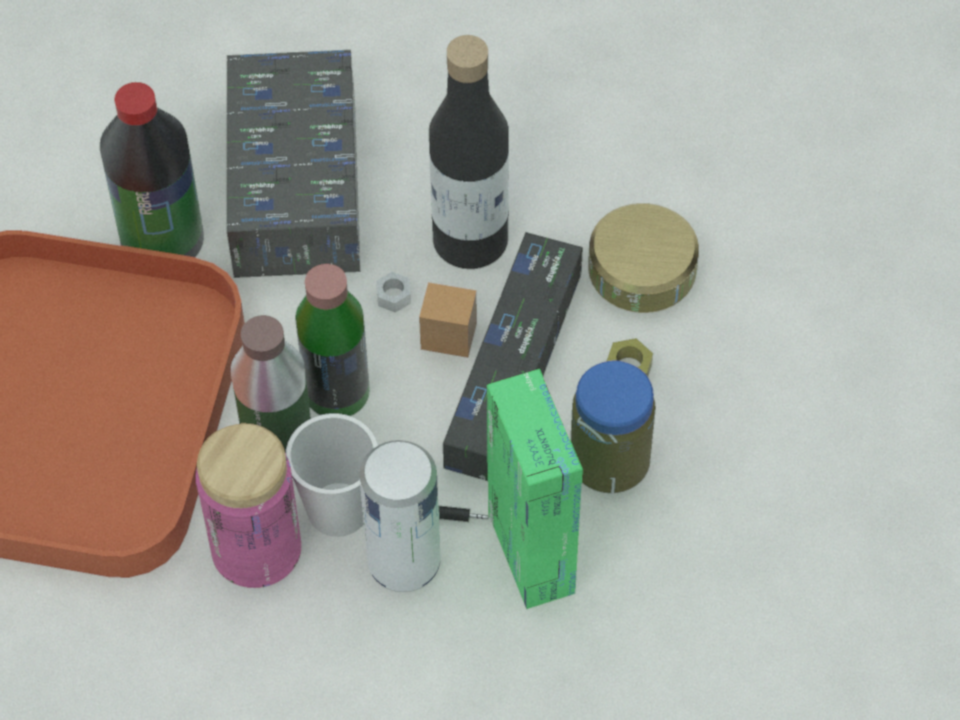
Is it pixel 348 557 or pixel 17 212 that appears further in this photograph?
pixel 17 212

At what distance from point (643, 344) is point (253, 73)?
1.247 feet

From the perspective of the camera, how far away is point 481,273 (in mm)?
1962

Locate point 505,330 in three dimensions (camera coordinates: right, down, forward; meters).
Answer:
(0.019, -0.022, 1.888)

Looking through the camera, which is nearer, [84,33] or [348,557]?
[348,557]

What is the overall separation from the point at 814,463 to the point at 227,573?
44.1 centimetres

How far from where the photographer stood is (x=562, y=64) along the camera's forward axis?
2072mm

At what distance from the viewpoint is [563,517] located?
5.599 ft

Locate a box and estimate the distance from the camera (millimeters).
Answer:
[514, 341], 1882 millimeters

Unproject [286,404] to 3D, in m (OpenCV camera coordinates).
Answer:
(-0.137, 0.032, 1.786)

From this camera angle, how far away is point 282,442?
182.5 cm

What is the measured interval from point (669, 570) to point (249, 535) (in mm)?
309

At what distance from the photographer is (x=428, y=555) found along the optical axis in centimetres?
177.9

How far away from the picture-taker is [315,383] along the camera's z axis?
185.6cm

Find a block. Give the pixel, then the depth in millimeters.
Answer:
(448, 319), 1885 millimeters

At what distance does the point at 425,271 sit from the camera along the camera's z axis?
1.963 meters

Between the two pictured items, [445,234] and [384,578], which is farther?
[445,234]

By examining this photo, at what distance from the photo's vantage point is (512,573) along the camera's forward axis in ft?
5.966

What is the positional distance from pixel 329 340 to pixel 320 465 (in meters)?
0.097
